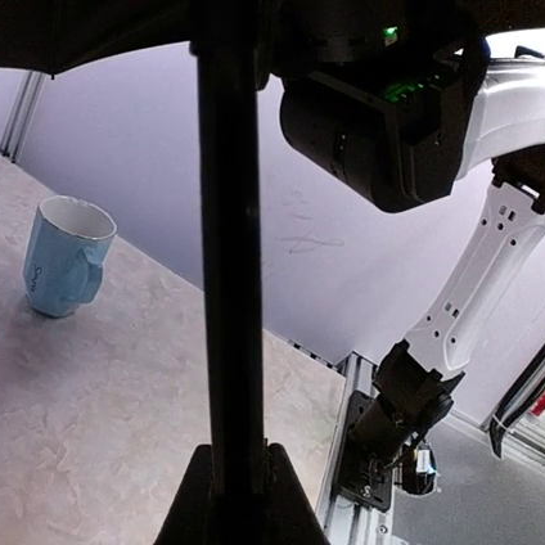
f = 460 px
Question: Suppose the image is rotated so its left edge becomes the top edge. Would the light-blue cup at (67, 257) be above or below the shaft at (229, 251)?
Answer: above

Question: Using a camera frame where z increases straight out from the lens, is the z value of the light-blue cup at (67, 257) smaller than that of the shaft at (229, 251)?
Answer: no

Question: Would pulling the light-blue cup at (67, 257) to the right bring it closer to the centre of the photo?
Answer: yes

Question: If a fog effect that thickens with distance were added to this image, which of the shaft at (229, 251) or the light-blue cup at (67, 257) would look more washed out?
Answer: the light-blue cup

